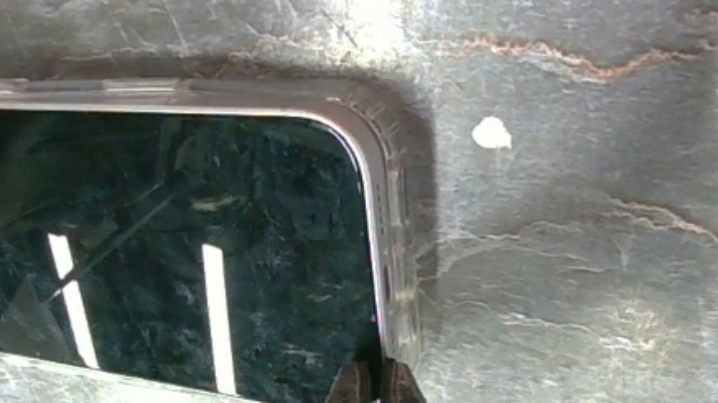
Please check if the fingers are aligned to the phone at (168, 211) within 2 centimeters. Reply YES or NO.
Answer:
NO.
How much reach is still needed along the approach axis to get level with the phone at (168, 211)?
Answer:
~2.8 centimeters.
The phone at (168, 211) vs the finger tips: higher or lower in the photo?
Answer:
Higher.
